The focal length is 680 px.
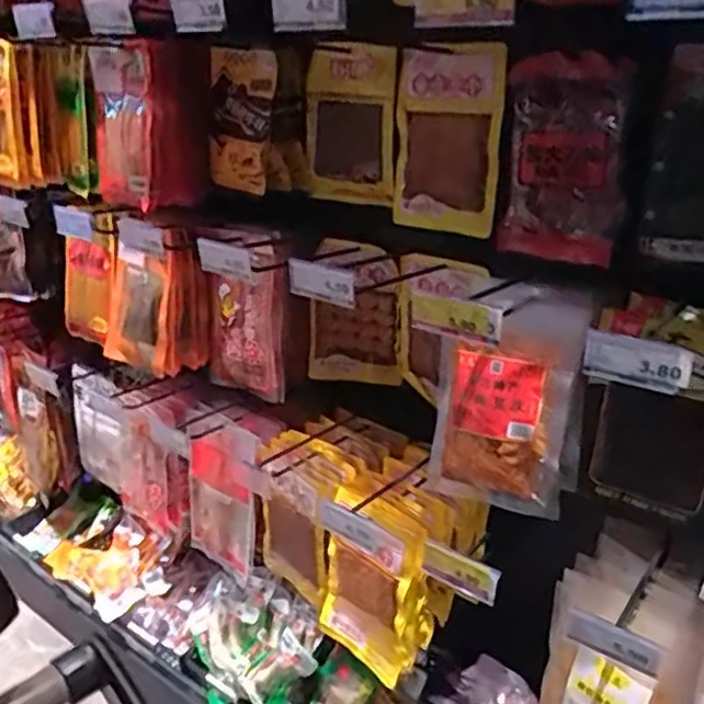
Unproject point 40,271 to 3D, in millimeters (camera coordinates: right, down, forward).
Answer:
(-684, -177, 1492)

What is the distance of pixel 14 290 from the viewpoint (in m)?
1.540

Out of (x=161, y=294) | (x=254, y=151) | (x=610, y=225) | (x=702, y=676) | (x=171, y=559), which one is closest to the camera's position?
(x=702, y=676)

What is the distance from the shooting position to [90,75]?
44.58 inches

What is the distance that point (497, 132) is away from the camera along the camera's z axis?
91.0 centimetres

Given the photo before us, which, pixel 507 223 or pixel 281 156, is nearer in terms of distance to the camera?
pixel 507 223

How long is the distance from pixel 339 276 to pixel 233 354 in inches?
18.40

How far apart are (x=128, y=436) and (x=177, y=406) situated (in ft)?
0.468

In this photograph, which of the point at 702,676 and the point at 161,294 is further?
the point at 161,294

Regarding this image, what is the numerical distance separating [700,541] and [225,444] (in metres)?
0.754

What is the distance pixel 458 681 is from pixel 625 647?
535 millimetres

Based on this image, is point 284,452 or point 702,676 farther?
point 284,452

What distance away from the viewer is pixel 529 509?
32.98 inches

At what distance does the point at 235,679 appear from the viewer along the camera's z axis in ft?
3.888

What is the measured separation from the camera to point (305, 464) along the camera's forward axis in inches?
43.34

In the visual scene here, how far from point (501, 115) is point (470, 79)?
0.066m

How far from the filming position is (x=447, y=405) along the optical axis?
34.86 inches

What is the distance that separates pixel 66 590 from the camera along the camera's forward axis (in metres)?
1.461

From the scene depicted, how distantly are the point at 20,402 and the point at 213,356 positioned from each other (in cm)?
58.3

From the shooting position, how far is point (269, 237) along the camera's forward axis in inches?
43.61

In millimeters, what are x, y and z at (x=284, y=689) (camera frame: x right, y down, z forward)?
(-119, 594, 1199)

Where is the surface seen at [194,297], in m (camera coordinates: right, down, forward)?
(-0.283, -0.098, 1.223)

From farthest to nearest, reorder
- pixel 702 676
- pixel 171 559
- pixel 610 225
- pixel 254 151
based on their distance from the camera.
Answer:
1. pixel 171 559
2. pixel 254 151
3. pixel 610 225
4. pixel 702 676
